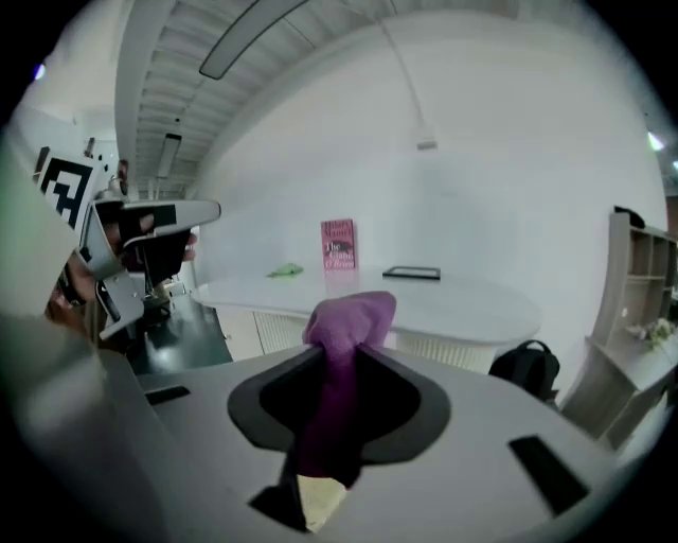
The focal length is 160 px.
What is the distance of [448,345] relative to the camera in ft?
0.890

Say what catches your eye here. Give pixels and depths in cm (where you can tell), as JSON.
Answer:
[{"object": "upright pink book", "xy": [340, 245], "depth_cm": 76.3}, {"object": "black backpack", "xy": [528, 365]}, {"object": "white oval tabletop", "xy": [455, 307]}]

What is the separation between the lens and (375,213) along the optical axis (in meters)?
0.716

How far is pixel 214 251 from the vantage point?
1723mm

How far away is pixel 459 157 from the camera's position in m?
0.498

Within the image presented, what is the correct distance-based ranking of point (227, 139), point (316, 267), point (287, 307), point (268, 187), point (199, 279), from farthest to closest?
point (199, 279) → point (227, 139) → point (268, 187) → point (316, 267) → point (287, 307)

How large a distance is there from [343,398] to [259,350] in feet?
1.829

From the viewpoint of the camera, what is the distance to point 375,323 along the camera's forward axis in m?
0.116

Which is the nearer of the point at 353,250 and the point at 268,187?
the point at 353,250

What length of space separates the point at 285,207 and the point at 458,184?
96.5 centimetres

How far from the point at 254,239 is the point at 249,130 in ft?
3.512

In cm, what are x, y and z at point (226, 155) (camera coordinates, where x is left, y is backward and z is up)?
(128.7, -135.7, 128.0)

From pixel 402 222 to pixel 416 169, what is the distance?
24.8 cm

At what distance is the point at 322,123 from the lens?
761 millimetres

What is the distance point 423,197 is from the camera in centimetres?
60.6

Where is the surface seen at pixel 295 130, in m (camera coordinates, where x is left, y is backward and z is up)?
(0.303, -0.861, 0.926)

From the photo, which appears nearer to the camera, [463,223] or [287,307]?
[287,307]

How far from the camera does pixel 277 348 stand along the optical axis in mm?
548
